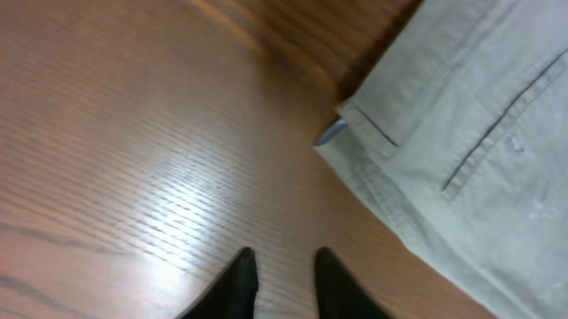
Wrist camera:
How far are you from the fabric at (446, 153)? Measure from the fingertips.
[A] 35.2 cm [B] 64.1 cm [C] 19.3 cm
[C]
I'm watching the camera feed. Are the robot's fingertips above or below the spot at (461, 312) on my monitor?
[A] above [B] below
[A]
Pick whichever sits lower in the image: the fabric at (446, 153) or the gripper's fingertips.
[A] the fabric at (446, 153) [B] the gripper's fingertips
[B]
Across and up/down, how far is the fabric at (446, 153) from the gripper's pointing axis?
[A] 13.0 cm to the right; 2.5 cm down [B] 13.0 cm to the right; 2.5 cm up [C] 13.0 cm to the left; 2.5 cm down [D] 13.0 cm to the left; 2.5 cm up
[A]
